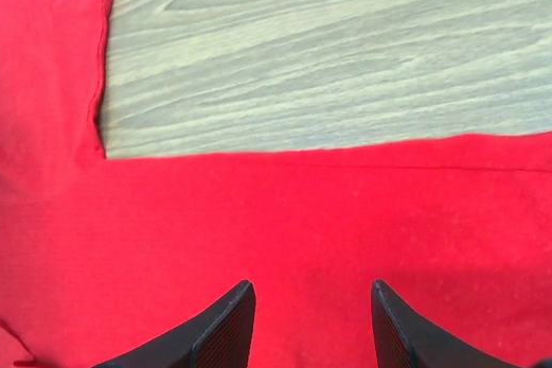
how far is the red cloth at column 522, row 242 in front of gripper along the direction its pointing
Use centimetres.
4.4 cm
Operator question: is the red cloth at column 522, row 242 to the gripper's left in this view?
no
